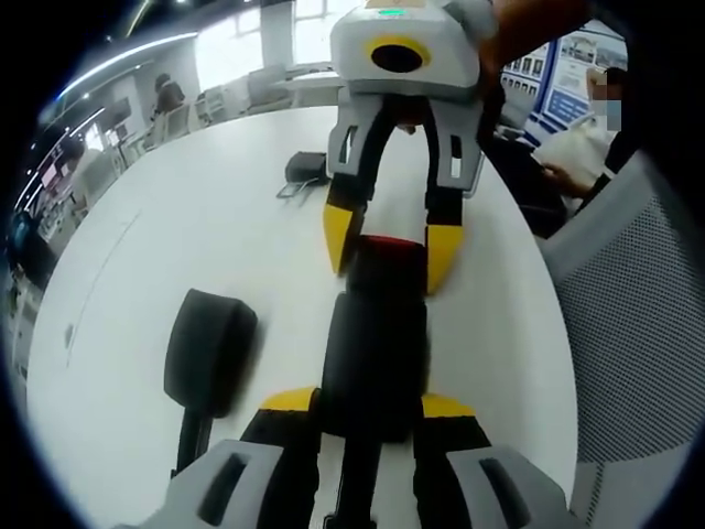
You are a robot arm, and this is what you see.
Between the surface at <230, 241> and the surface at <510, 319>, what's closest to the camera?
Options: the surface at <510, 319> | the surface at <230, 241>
the surface at <510, 319>
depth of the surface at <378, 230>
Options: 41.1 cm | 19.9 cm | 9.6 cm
19.9 cm
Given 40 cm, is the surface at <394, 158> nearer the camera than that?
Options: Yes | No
Yes
